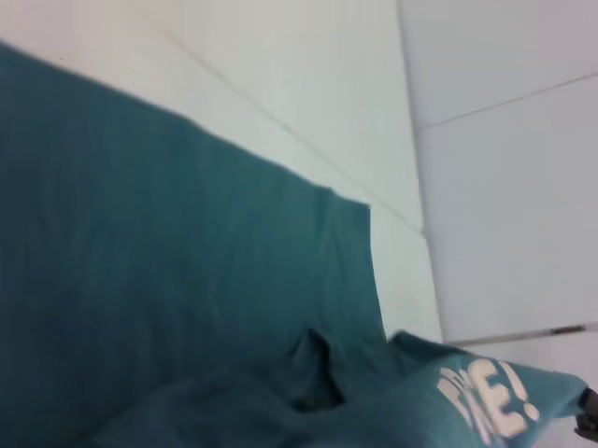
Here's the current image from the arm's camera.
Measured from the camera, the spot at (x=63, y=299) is 300 mm away.
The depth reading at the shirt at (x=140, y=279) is 353 mm.
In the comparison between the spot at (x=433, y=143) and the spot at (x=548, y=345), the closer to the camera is the spot at (x=548, y=345).
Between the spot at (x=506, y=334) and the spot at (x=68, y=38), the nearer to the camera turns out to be the spot at (x=68, y=38).
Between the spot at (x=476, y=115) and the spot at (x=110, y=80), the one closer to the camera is the spot at (x=110, y=80).
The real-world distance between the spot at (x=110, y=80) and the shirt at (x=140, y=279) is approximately 131 mm.
